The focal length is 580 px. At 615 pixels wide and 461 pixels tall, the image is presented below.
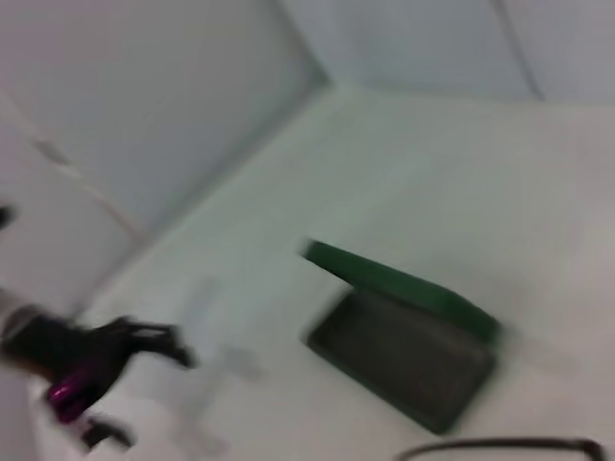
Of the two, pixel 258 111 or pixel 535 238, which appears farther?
pixel 258 111

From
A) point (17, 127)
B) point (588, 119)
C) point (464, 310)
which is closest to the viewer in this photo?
point (464, 310)

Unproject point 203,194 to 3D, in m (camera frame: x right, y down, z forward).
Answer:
(-0.157, -0.053, 0.823)

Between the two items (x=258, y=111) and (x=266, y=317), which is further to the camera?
(x=258, y=111)

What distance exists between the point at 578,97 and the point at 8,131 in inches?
23.54

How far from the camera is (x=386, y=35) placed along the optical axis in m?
0.667

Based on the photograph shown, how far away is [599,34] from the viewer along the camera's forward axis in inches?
17.39

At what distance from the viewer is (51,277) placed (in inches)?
29.32

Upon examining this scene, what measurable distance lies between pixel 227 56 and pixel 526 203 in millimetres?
491

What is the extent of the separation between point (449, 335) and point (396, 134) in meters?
0.298

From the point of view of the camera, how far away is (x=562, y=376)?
35.4 cm

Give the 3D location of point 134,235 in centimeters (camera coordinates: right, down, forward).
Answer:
(-24.4, 0.5, 79.2)

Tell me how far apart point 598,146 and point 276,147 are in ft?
1.441

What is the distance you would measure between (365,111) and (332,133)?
4.9cm

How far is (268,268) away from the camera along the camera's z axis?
0.605 m

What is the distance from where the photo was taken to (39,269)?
73.4 centimetres

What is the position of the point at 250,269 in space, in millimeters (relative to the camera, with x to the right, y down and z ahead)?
(-68, 40, 622)

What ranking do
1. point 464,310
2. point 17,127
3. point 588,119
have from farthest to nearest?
point 17,127
point 588,119
point 464,310

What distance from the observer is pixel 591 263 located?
39.6 centimetres

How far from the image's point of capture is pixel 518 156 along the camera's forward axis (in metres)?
0.505

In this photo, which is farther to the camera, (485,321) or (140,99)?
(140,99)

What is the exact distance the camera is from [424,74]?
67.3 cm

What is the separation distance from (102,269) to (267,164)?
261 mm
